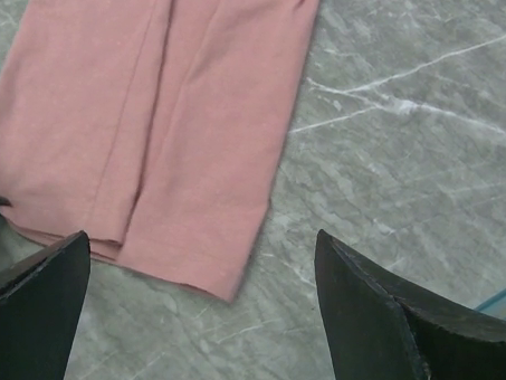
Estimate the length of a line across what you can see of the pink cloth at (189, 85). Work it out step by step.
Physical size ~ 25.0 cm
Edge pixels: (18, 32), (289, 116)
Size in the image = sqrt((289 - 18)**2 + (116 - 32)**2) = 284 px
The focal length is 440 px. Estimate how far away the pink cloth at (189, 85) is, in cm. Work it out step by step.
Depth = focal length * physical size / size in the image = 440 * 25.0 / 284 = 38.7 cm
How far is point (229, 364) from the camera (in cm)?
31.3
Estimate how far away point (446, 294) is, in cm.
31.9
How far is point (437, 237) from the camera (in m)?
0.330
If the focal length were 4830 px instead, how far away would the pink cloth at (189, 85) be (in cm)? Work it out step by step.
Depth = focal length * physical size / size in the image = 4830 * 25.0 / 284 = 425.2 cm
